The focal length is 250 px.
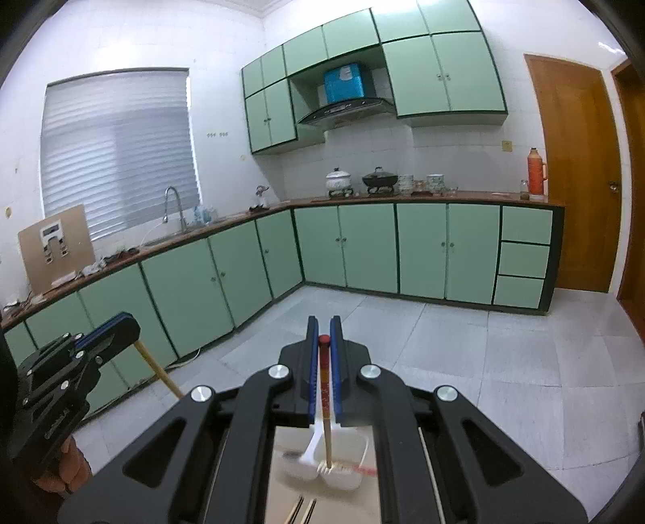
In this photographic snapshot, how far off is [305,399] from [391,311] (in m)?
1.752

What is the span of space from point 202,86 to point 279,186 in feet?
4.756

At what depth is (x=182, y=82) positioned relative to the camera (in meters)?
1.518

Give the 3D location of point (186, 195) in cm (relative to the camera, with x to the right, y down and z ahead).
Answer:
(-116.6, -58.3, 182.3)

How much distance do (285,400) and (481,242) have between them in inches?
64.86

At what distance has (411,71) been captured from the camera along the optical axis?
48.39 inches

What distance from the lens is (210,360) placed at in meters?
1.409

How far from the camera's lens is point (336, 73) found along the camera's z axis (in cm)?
164.4

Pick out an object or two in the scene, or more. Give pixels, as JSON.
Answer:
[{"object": "red-topped chopstick", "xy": [325, 403]}, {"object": "cup rims", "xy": [363, 470]}, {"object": "tan table", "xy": [290, 496]}]

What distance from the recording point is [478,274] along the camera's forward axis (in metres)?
1.431

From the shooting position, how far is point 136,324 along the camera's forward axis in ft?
0.436

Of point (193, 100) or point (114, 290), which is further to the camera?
point (193, 100)

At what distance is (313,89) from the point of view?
6.682 ft

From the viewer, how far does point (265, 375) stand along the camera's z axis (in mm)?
77

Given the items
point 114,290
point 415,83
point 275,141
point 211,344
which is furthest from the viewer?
point 275,141

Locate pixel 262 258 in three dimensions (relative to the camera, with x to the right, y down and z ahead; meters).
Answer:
(-0.480, -0.043, 1.914)

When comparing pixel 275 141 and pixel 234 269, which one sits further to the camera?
pixel 275 141

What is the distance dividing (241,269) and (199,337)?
576mm
